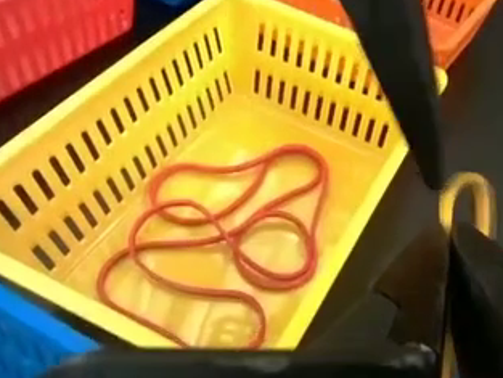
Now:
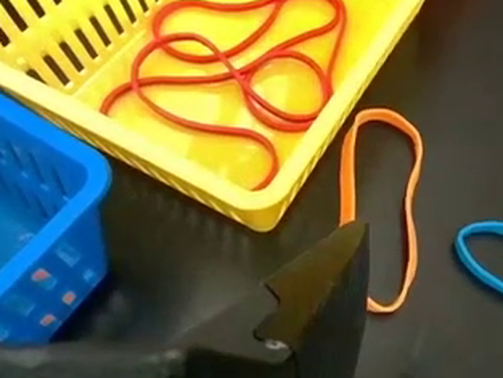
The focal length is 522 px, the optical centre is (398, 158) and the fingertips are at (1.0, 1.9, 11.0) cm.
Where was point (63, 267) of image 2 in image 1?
out of view
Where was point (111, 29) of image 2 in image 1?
[112, 199]
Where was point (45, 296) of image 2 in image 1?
out of view
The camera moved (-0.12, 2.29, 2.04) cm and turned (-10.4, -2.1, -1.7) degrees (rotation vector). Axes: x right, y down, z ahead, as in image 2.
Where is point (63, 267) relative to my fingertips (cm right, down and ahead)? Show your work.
Same point in image 1: out of view, so can't triangulate
Estimated depth: about 12.9 cm
Right of the camera = (x - centre x) * depth / focal length = (63 - 398) * 12.9 / 522 = -8.3 cm
Down from the camera = (y - centre y) * depth / focal length = (267 - 158) * 12.9 / 522 = 2.7 cm
From the fingertips = (right, down, depth) - fingertips = (-8.3, 2.7, 12.9) - (1.0, 1.9, 11.0) = (-9.3, 0.8, 1.9) cm
Between the fingers? no
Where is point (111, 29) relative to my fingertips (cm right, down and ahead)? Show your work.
Same point in image 1: (112, 199)
Lens distortion: small
Corrected for the turn = (112, 199) rotated by (10.4, 2.1, 1.7) degrees = (136, 96)
Shift in y = 96 - 29 = 67 px
Pixels from centre = 96 - 158 = -62 px
Depth = (focal length * move down - pixels from centre * move ahead) / shift = (522 * 2.29 - (-62) * 2.04) / 67 = (1195.38 - (-126.48)) / 67 = 1321.86 / 67 = 19.7 cm
Right of the camera = (x - centre x) * depth / focal length = (111 - 398) * 19.7 / 522 = -10.8 cm
Down from the camera = (y - centre y) * depth / focal length = (29 - 158) * 19.7 / 522 = -4.9 cm
From the fingertips = (right, down, depth) - fingertips = (-10.8, -4.9, 19.7) - (1.0, 1.9, 11.0) = (-11.8, -6.8, 8.7) cm
Between the fingers? no
